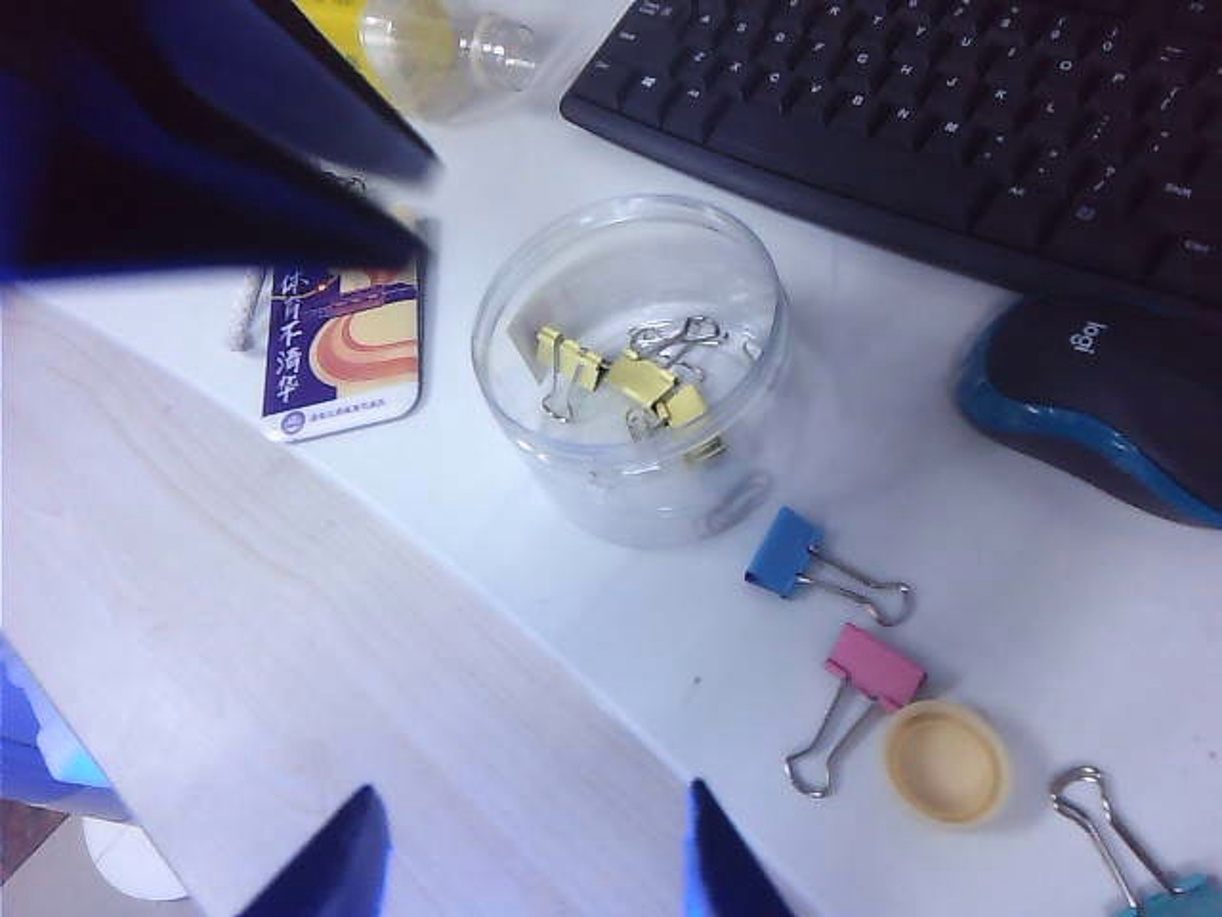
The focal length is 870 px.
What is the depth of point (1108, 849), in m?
0.224
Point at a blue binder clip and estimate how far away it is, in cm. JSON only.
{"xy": [791, 545], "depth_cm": 27.8}
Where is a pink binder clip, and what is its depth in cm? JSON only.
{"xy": [867, 667], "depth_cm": 25.4}
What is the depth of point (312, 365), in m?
0.369
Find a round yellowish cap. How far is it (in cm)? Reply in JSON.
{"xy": [948, 763], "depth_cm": 24.0}
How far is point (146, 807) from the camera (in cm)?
36.3
